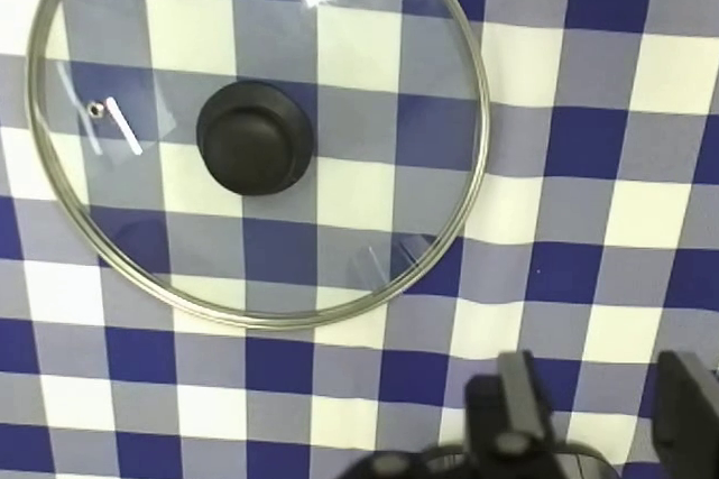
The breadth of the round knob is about 0.057 m.
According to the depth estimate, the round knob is 0.408 m from the camera.
